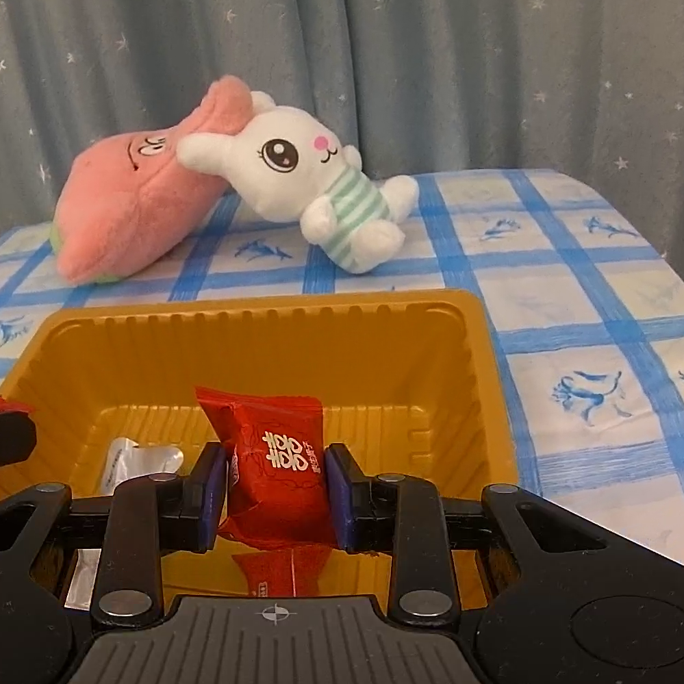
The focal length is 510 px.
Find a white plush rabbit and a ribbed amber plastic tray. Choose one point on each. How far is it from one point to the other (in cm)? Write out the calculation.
White plush rabbit: pixel (285, 163), depth ≈ 37.1 cm
Ribbed amber plastic tray: pixel (403, 376), depth ≈ 28.6 cm
Difference across the image ≈ 16.6 cm
Depth difference = 37.1 − 28.6 = 8.5 cm
Total distance = √(difference across the image² + depth difference²) = √(16.6² + 8.5²) = 18.6 cm
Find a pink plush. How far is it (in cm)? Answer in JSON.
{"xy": [129, 200], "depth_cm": 41.9}
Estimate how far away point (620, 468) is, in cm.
23.0
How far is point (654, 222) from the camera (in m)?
0.60
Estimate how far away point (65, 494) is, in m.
0.09
